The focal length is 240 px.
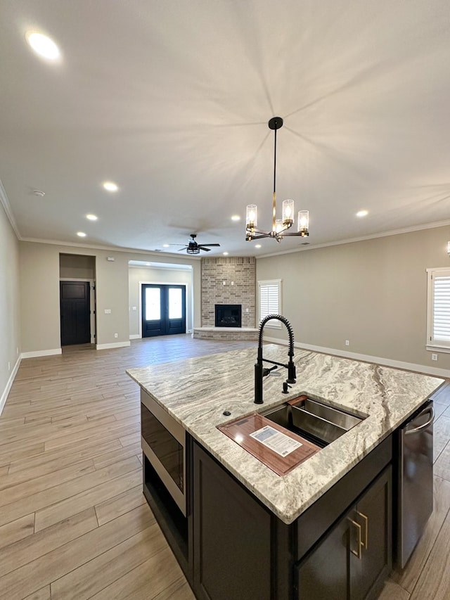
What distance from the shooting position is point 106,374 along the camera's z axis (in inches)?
188

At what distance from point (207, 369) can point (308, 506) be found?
4.48 feet

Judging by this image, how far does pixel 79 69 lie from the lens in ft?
4.90

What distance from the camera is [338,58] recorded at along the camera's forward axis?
142cm

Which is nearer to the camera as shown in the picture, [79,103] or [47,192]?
[79,103]

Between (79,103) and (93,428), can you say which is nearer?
(79,103)

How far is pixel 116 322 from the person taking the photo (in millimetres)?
7242

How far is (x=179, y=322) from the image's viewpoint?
32.5ft

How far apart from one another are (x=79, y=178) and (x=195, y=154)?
4.95 ft

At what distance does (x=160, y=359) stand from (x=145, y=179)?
4178 mm

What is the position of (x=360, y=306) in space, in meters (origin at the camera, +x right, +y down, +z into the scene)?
(3.19, 0.15, 5.77)

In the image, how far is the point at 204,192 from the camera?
3295 millimetres

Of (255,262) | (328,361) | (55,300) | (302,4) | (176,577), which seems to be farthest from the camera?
(255,262)

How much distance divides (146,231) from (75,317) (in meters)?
4.11

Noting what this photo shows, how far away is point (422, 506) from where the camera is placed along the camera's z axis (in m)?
1.52

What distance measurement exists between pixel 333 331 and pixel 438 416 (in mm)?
3244

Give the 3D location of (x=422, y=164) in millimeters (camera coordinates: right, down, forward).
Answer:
(2089, -1430, 2592)

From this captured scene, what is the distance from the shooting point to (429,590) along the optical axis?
1.32 meters

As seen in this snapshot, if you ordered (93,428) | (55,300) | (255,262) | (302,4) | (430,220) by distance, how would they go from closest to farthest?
(302,4)
(93,428)
(430,220)
(55,300)
(255,262)

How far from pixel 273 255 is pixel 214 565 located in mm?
7504

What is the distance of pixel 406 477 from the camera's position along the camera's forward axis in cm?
134

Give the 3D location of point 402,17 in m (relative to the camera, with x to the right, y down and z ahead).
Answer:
(0.88, -1.40, 1.21)

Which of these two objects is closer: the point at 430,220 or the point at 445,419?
the point at 445,419
